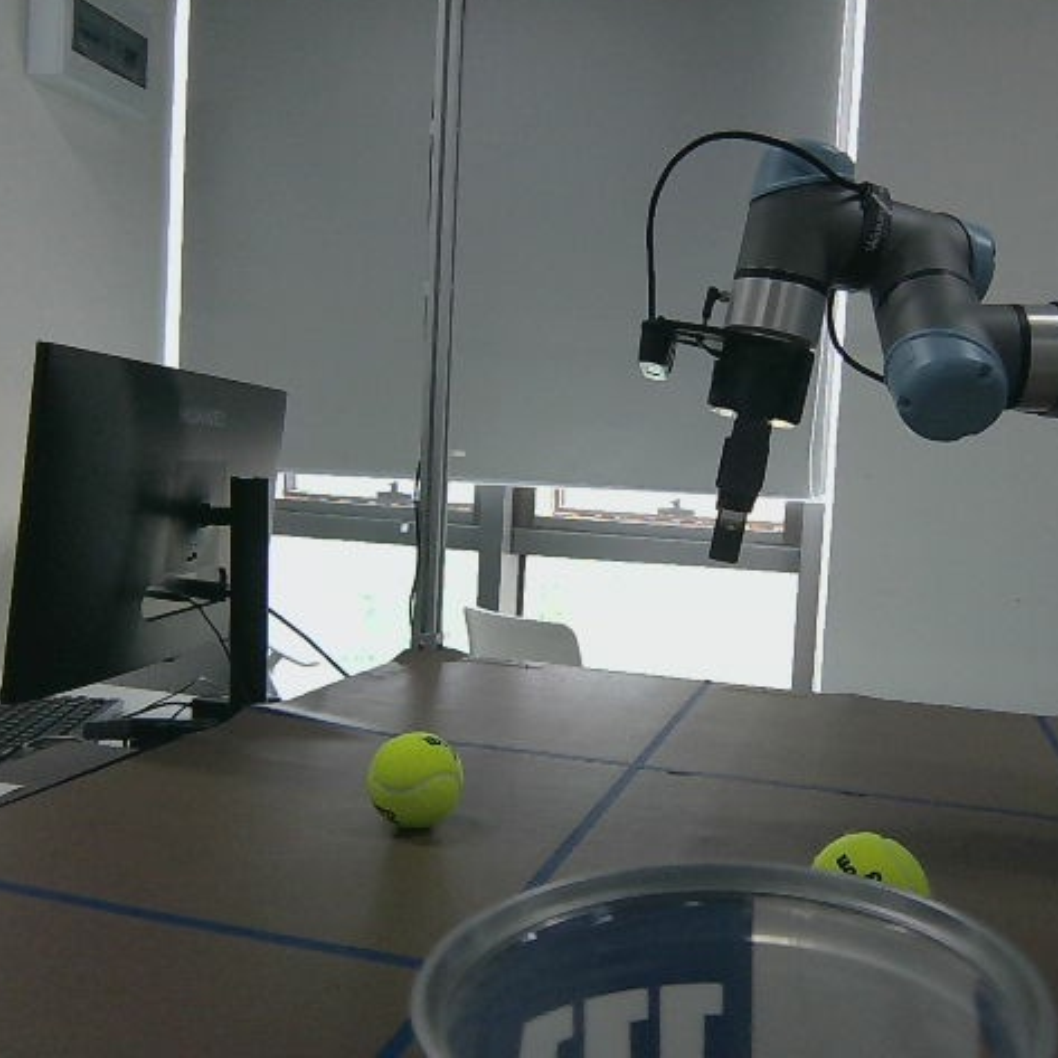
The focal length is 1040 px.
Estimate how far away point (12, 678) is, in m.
0.889
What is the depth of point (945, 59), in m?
2.427
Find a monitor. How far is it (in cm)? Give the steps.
Location: (148, 464)
Edge pixels: (135, 669), (166, 367)
Size in the image = √((166 - 135)² + (669 - 367)²) = 304 px
True size ≈ 31.5 cm
Distance = focal length × true size / size in the image = 1040 × 31.5 / 304 = 107.8 cm
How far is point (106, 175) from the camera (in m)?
2.581
